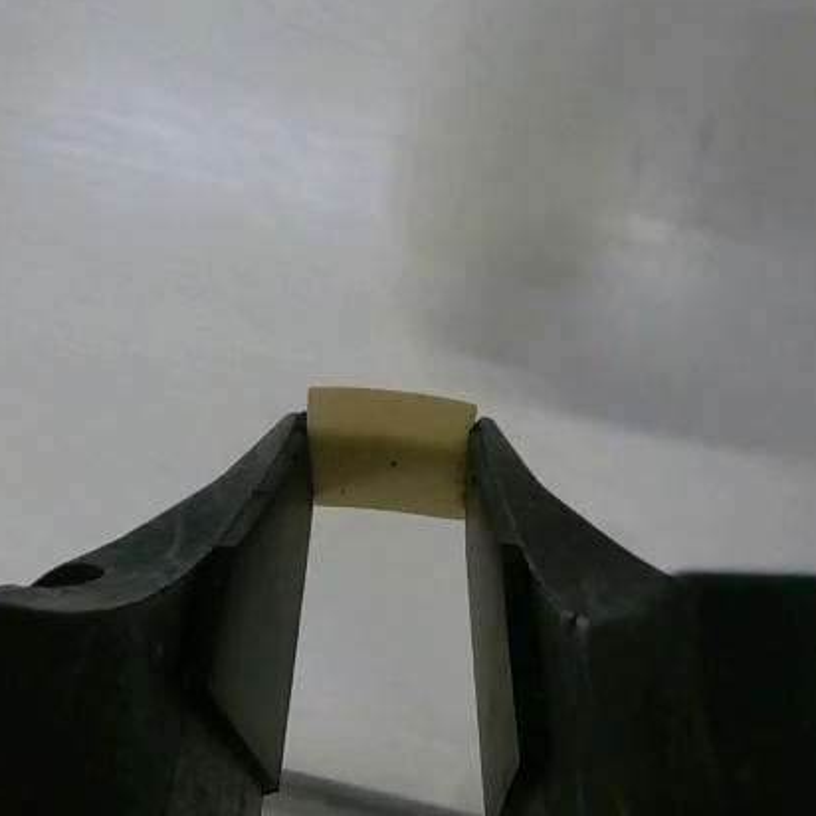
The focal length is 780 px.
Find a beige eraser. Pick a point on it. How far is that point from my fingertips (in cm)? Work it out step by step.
Where the fingertips would meet: pixel (388, 435), depth ≈ 14.9 cm
Beige eraser: pixel (387, 448), depth ≈ 13.4 cm
Ahead = object depth - fingertip depth = 13.4 - 14.9 = -1.5 cm
Right of the fingertips ≈ 0.0 cm
Down from the fingertips ≈ 0.0 cm
Distance = sqrt(ahead^2 + right^2 + down^2) = sqrt((-1.5)^2 + 0.0^2 + 0.0^2) = 1.5 cm
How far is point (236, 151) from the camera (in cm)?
16.3
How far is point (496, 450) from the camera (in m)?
0.12
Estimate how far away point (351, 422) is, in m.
0.13
